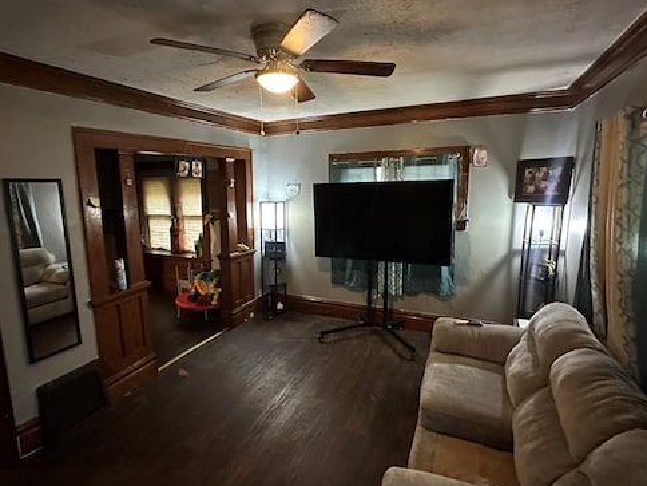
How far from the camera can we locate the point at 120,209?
2.89 m

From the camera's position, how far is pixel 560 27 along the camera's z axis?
73.1 inches

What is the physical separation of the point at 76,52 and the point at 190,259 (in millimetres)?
3646

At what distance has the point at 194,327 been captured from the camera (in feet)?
13.8

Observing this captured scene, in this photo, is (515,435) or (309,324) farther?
(309,324)

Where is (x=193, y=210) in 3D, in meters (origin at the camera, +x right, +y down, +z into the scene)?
(-2.05, -0.50, 5.35)

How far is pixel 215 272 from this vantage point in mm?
4417

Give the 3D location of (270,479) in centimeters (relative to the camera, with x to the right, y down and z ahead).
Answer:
(-31, 137, 203)

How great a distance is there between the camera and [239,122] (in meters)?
3.97

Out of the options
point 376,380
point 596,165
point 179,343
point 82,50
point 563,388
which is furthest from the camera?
point 179,343

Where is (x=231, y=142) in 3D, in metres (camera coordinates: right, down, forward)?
(-1.07, -1.15, 3.96)

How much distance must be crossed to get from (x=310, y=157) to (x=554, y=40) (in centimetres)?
269

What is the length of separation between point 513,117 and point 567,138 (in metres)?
0.49

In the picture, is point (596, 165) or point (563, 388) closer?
point (563, 388)

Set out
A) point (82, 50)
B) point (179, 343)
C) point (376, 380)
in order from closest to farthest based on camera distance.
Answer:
point (82, 50), point (376, 380), point (179, 343)

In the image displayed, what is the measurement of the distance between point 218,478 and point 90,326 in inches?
58.1

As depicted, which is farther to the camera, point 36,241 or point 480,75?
point 480,75

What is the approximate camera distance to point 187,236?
5.44 meters

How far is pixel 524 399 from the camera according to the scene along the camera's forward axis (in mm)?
1823

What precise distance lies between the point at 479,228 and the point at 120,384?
143 inches

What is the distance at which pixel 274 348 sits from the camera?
144 inches

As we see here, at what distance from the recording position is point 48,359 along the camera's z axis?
7.60 ft

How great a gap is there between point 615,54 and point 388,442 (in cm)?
277
